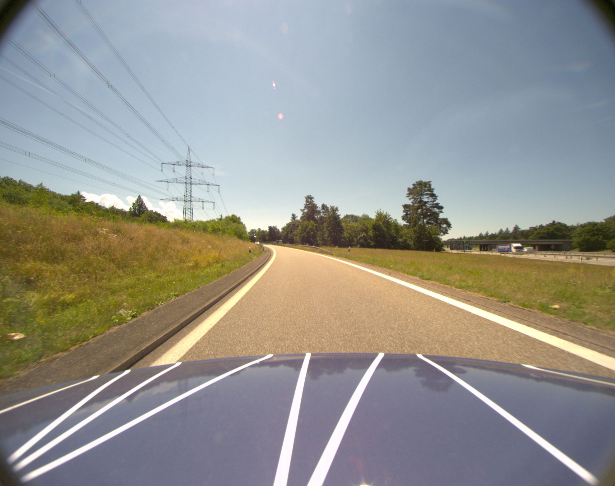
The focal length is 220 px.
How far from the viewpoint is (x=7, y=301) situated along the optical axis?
435cm

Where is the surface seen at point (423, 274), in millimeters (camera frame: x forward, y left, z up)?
(9564, -5090, -1280)

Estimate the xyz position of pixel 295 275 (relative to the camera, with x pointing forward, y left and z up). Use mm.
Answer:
(10910, 684, -1495)

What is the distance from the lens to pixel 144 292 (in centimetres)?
660

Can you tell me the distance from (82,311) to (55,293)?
6.23 ft

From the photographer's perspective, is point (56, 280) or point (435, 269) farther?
point (435, 269)

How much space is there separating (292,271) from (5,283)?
31.6ft

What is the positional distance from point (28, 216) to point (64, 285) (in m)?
4.38

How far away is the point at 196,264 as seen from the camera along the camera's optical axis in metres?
11.6

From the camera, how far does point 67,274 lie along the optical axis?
6200mm

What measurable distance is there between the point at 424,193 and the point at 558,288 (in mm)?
48944

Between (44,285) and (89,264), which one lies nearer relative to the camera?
(44,285)

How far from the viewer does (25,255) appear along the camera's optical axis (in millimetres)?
5732

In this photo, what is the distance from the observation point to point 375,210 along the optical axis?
188 feet

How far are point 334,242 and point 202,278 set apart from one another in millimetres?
46002

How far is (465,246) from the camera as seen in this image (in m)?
71.7

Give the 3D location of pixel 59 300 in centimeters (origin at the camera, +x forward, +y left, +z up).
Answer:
(500, 576, -126)

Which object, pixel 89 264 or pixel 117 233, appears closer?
pixel 89 264

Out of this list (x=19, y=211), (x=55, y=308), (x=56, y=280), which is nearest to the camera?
(x=55, y=308)

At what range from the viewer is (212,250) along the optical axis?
53.9 feet

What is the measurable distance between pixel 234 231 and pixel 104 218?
43063 mm

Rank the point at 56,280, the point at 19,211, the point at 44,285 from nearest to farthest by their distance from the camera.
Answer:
the point at 44,285 < the point at 56,280 < the point at 19,211

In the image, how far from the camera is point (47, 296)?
192 inches
